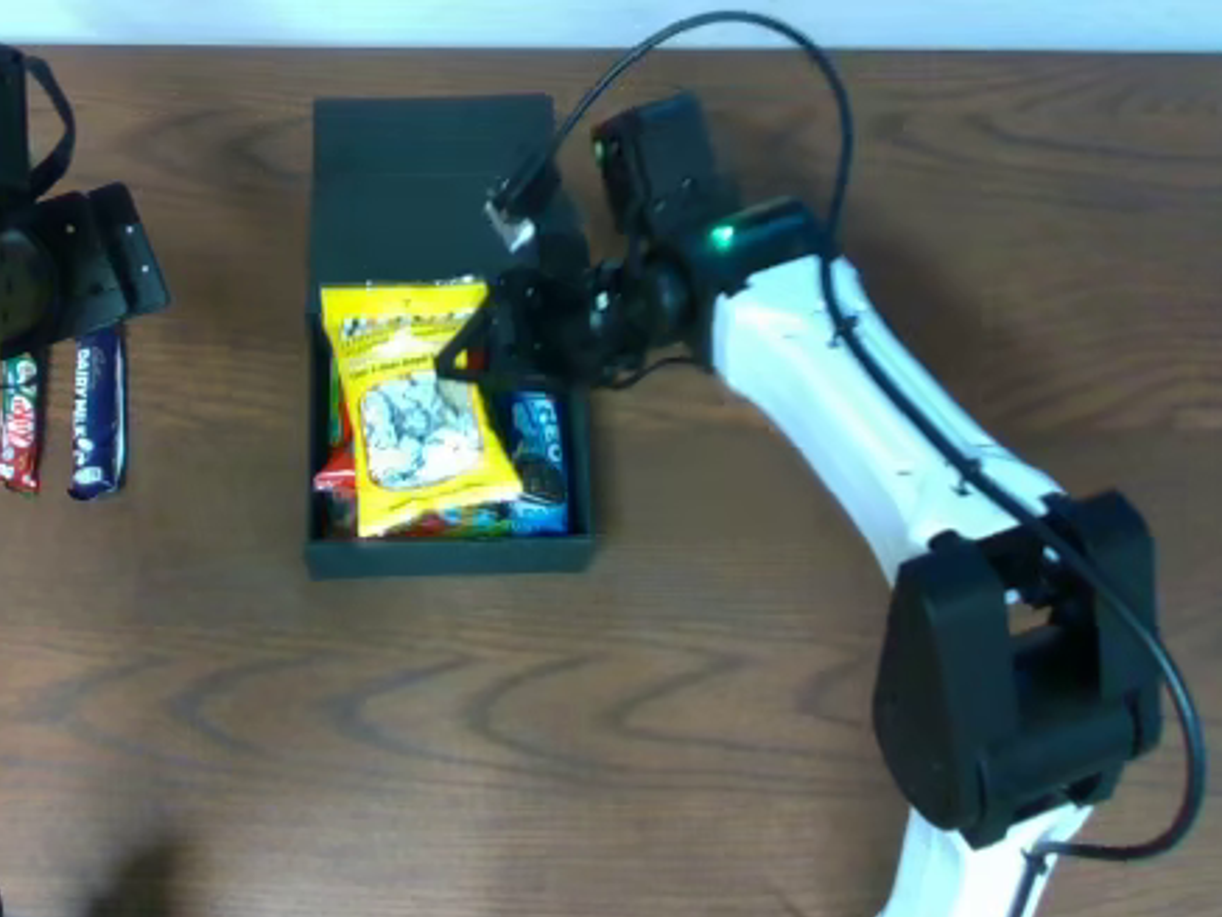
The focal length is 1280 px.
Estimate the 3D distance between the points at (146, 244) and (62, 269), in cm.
5.1
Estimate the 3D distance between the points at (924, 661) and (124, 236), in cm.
44.1
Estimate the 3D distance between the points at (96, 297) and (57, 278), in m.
0.033
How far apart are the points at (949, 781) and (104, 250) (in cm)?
46.2
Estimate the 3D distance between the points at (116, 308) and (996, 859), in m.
0.486
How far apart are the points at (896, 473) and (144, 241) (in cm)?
39.3
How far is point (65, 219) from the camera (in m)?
0.640
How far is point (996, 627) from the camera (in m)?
0.464
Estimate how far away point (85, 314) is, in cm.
64.9
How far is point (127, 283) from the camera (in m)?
0.668
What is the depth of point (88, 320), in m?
0.650
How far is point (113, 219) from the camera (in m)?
0.668
